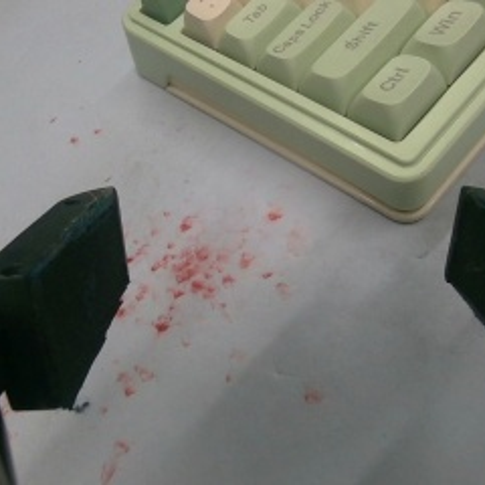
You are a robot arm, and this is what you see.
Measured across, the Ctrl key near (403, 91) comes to 2cm.
